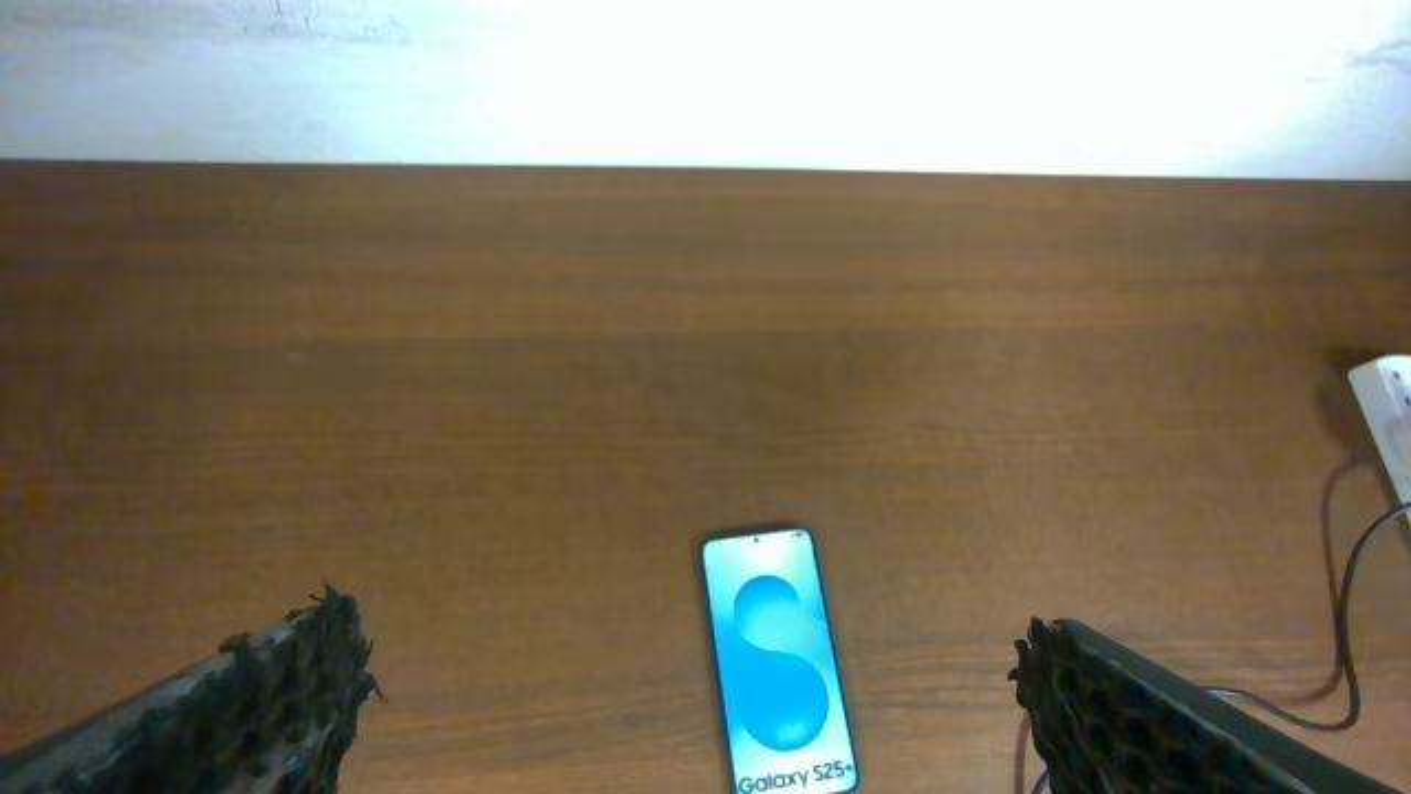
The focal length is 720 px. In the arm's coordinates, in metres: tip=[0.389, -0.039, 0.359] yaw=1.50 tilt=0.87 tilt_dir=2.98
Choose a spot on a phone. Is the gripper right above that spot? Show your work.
Phone: pixel (777, 660)
Going straight down, the gripper lands at: (640, 697)
Error right in the image ≈ 0.084 m
Error up in the image ≈ 0.022 m
Image right, in the arm's axes = (cos(yaw), sin(yaw)) = (cos(1.50), sin(1.50)) = (0.071, 0.997)
Image up, in the arm's axes = (-sin(yaw), cos(yaw)) = (-0.997, 0.071)
Move = error right · image right + error up · image up = 0.084 · (0.071, 0.997) + 0.022 · (-0.997, 0.071) = (-0.016, 0.085) m
Target = tip + move = (0.389, -0.039) + (-0.016, 0.085) = (0.373, 0.046) m
Distance to move = √((-0.016)² + 0.085²) = 0.086 m
Lined up (within 0.02 m)? 0.086 ≥ 0.02, so no
